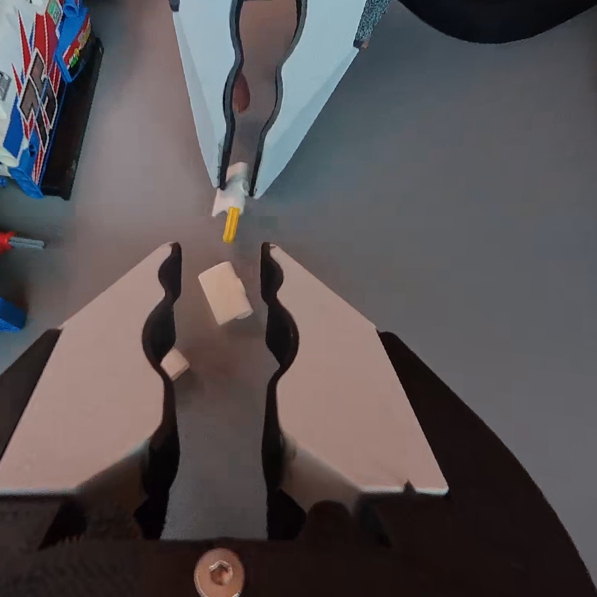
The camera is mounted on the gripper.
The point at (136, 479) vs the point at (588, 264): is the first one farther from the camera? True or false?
false
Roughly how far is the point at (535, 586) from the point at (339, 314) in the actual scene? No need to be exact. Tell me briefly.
Somewhere around 2 inches.
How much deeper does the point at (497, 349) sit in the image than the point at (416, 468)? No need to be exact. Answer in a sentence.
I'd say 5 inches.
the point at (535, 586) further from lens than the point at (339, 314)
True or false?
false
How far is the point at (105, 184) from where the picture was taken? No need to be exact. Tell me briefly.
Roughly 7 inches.
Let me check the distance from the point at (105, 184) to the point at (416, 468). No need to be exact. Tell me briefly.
Estimated: 7 inches.
